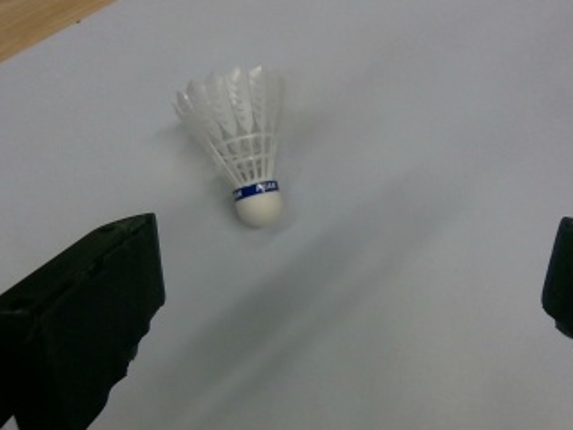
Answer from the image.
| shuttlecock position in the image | column 242, row 142 |
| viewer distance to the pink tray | pink tray not found |
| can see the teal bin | no |
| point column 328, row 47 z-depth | 26.6 cm |
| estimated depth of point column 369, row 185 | 23.6 cm |
